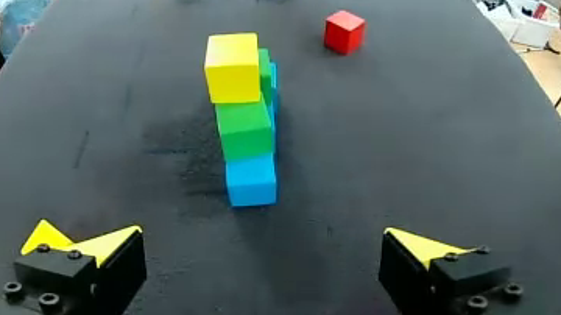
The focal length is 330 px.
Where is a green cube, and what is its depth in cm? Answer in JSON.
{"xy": [243, 122], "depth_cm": 19.4}
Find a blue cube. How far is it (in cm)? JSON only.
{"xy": [251, 176], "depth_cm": 20.2}
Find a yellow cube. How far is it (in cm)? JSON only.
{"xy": [234, 52], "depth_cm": 18.9}
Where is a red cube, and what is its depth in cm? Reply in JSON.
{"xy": [345, 28], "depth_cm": 30.7}
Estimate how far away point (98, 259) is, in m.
0.075
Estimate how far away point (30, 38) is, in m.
0.384
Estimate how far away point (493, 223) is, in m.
0.195
